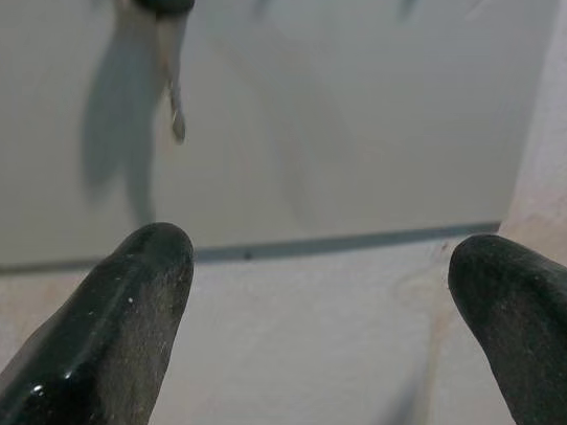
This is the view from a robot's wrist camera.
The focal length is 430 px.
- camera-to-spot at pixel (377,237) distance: 8.9 inches
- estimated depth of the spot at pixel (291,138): 7.6 inches
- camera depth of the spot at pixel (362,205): 8.5 inches
